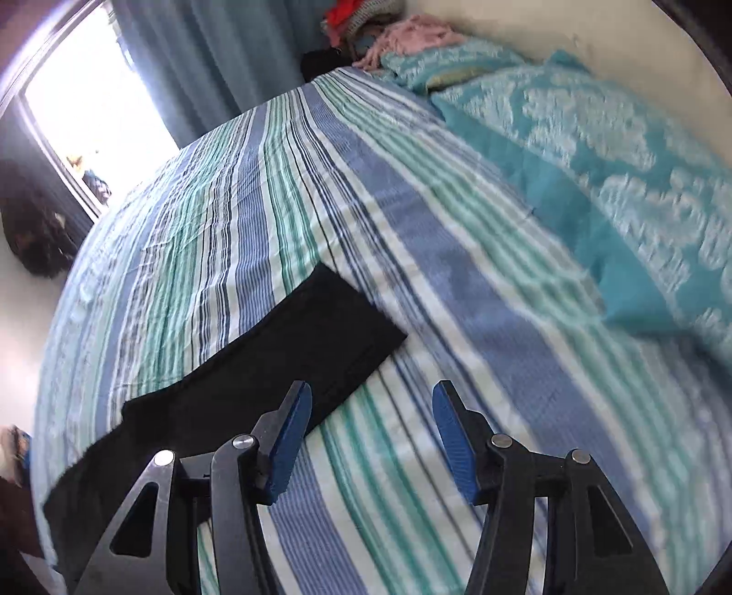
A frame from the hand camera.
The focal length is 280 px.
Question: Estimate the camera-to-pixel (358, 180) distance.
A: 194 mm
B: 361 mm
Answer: B

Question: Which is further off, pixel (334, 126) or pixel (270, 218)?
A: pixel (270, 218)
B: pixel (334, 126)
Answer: B

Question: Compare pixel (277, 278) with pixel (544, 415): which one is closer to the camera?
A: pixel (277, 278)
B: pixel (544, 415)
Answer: B

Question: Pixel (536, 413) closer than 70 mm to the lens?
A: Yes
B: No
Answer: B

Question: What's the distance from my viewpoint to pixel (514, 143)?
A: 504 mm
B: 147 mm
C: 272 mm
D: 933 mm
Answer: C

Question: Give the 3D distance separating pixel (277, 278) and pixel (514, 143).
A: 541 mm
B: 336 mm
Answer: B

